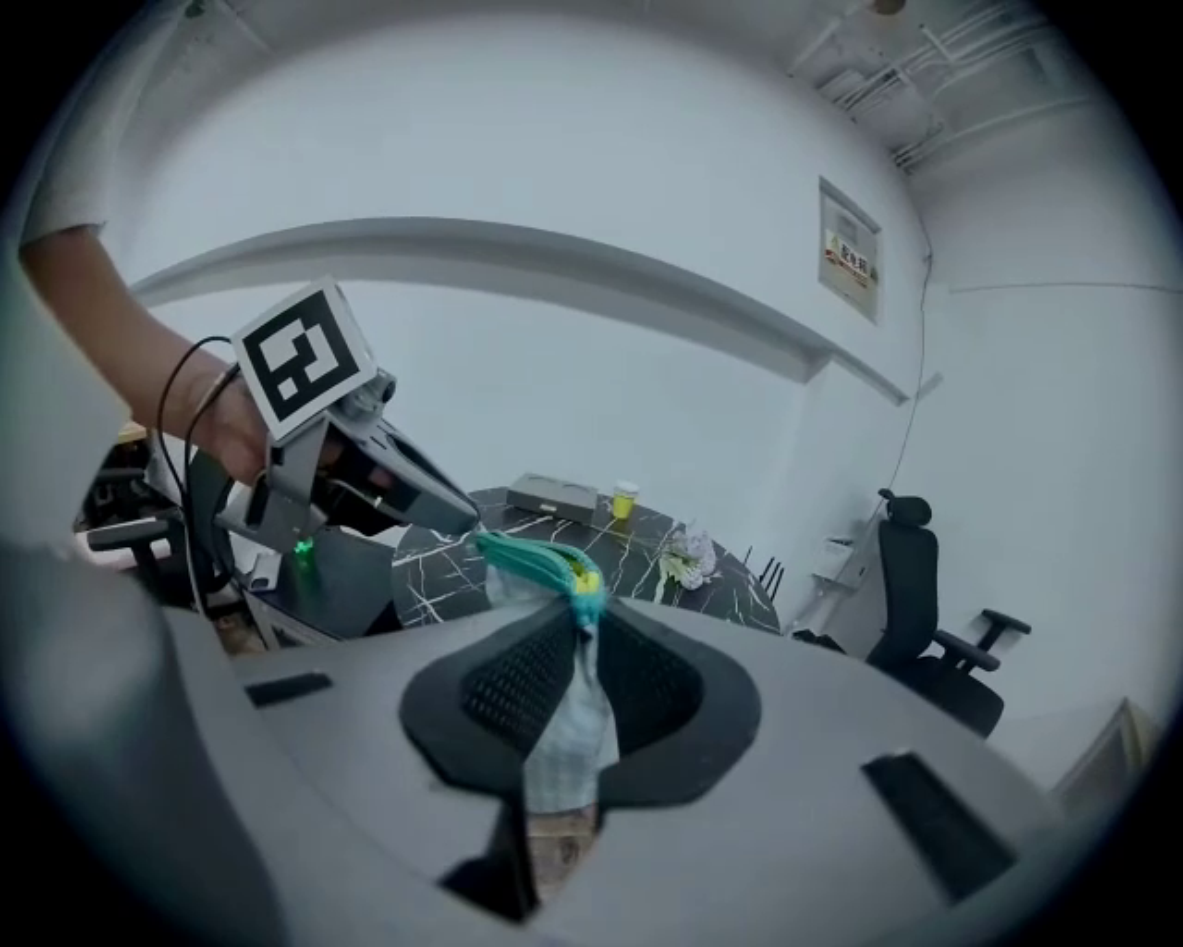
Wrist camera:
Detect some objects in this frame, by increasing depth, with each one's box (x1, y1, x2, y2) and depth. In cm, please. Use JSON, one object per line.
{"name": "gray box", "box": [506, 474, 599, 523], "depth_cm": 72.5}
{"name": "yellow cup", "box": [612, 481, 640, 520], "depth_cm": 79.8}

